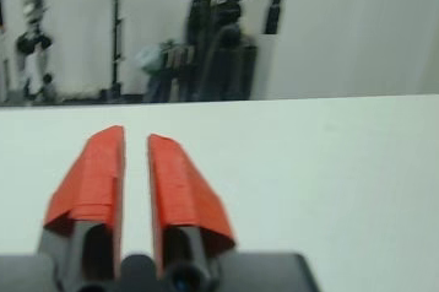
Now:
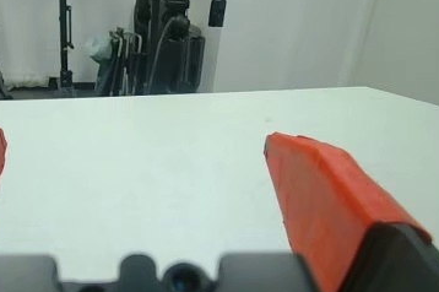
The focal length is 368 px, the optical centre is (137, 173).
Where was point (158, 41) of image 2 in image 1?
[209, 50]
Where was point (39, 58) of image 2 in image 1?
[92, 70]
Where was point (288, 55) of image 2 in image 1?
[350, 63]
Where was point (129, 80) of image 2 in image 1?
[178, 91]
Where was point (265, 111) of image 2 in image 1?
[323, 119]
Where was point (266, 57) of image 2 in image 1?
[326, 65]
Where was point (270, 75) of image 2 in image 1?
[329, 84]
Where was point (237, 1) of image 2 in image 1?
[294, 8]
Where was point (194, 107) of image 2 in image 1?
[244, 114]
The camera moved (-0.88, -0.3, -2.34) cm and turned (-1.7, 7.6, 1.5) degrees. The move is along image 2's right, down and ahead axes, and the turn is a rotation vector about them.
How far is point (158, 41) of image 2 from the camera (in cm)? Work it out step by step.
In image 1: (209, 50)
Lens distortion: small
Without the rotation = (209, 50) rotated by (1.7, -7.6, -1.5) degrees = (156, 39)
Shift in x = 156 - 158 = -2 px, too small to triangulate
Depth by eye: about 226.7 cm
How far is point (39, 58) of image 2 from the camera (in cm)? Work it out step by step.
In image 1: (92, 70)
Lens distortion: small
Without the rotation = (92, 70) rotated by (1.7, -7.6, -1.5) degrees = (38, 57)
Shift in x = 38 - 39 = -1 px, too small to triangulate
Depth by eye: about 325.6 cm
